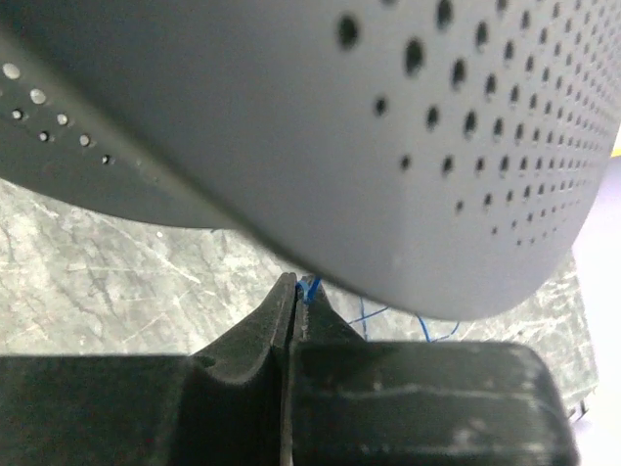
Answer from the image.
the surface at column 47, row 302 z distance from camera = 0.28 metres
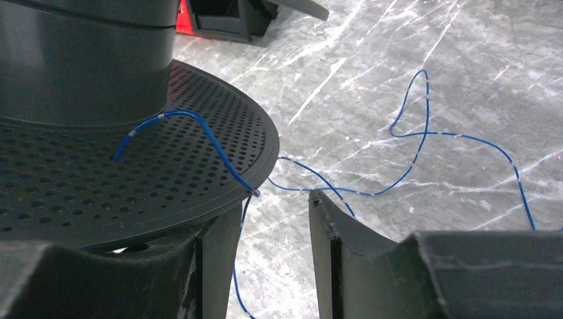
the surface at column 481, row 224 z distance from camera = 0.22 metres
